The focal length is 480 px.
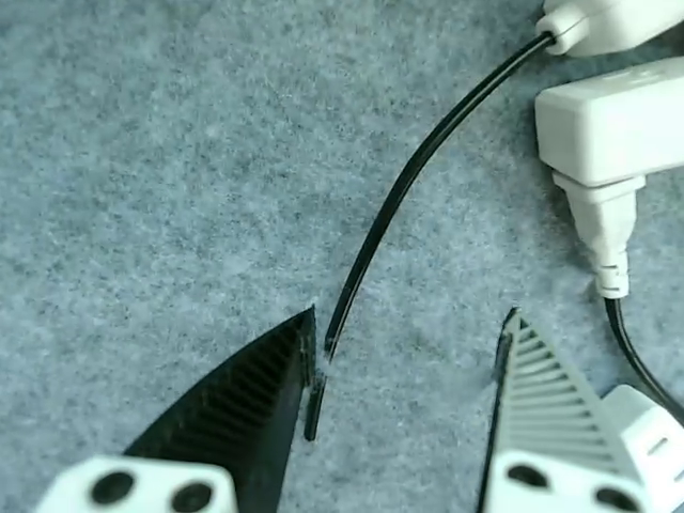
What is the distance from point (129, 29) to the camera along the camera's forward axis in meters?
0.125

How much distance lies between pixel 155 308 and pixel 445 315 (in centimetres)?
8.5

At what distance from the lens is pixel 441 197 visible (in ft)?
0.452

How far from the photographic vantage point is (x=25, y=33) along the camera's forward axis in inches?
4.86

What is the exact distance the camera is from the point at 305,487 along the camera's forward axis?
0.506 feet

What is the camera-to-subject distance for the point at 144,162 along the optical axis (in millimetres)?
131

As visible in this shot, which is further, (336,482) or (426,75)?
(336,482)

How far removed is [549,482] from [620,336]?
0.091 m

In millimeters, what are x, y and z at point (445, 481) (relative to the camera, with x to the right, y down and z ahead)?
(34, 72, 157)

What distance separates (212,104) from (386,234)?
0.195ft

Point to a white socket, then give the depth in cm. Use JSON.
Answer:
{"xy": [615, 124], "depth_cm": 11.0}

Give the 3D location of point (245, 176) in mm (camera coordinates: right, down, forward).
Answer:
(-27, -22, 134)

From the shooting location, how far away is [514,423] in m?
0.085

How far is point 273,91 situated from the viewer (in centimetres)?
13.0

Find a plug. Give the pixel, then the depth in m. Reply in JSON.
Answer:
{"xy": [603, 230], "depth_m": 0.125}

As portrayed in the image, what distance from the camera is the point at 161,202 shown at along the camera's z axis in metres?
0.134

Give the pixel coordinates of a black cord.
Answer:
(368, 241)

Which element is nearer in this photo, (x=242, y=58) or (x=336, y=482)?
(x=242, y=58)
